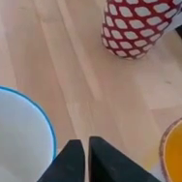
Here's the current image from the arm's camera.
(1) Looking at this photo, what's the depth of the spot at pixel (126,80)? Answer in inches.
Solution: ~15.0 inches
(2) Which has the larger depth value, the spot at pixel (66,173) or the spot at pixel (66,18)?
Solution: the spot at pixel (66,18)
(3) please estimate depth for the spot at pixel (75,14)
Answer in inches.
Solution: ~17.2 inches
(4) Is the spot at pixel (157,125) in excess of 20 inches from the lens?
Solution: no
